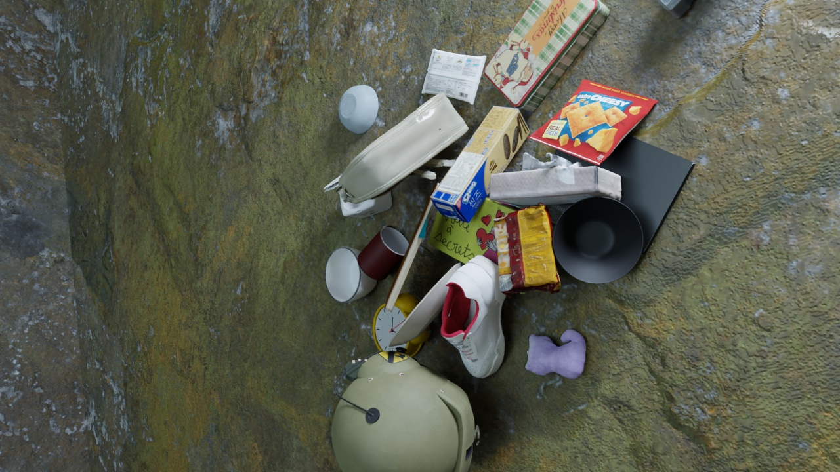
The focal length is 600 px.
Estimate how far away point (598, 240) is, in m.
0.853
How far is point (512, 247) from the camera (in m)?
0.977
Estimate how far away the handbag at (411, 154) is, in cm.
109.2
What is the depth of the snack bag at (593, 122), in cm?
90.3
